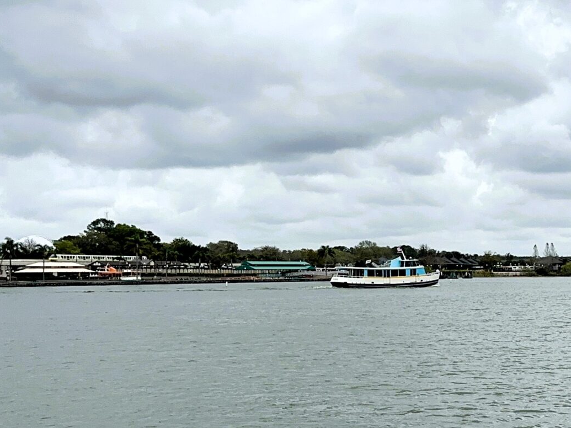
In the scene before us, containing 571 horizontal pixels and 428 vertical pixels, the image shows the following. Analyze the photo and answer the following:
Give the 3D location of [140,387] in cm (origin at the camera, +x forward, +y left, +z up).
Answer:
(3405, 481, -584)

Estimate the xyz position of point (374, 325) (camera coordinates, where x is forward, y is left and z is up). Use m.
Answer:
(64.20, -5.79, -7.26)

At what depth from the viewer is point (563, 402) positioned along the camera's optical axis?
94.9 feet

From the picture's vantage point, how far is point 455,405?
29.0 meters

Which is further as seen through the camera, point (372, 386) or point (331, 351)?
point (331, 351)

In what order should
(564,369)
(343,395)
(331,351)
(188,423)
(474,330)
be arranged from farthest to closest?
(474,330)
(331,351)
(564,369)
(343,395)
(188,423)

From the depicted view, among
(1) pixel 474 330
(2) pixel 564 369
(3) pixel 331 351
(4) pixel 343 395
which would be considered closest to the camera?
(4) pixel 343 395

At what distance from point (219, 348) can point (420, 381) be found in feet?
51.6

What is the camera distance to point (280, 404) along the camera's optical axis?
2993cm

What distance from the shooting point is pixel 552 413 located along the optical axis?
26.9 m

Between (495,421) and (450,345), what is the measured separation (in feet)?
75.3

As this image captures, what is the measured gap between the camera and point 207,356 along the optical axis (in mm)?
44292

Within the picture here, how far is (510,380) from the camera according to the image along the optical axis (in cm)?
3402

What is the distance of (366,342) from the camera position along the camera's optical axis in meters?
51.1

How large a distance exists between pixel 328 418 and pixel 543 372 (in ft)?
41.1

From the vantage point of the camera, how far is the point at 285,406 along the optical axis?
96.4 ft

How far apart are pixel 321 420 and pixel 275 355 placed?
682 inches

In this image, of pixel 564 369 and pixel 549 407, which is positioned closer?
pixel 549 407

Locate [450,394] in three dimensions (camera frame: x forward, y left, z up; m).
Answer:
(31.20, -5.25, -5.76)

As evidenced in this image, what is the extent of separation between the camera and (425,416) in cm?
2708

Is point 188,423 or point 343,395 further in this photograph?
point 343,395

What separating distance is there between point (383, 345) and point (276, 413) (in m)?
21.5

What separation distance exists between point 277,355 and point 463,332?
17.1 m
